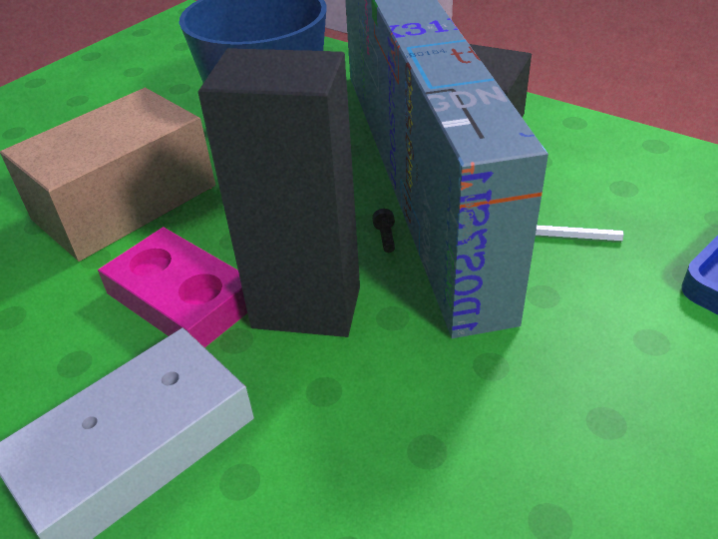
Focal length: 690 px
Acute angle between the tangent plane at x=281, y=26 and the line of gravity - 9 deg
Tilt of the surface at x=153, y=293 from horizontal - 0 deg
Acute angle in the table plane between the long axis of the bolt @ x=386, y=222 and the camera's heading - 3 deg
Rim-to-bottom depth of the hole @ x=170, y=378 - 7 millimetres
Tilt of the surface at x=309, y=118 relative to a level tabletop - 90 deg
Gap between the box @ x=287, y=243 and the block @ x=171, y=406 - 29 millimetres
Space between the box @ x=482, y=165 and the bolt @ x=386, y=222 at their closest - 7 millimetres
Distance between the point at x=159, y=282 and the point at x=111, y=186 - 67 millimetres
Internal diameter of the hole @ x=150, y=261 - 20 millimetres
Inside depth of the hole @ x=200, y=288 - 10 millimetres
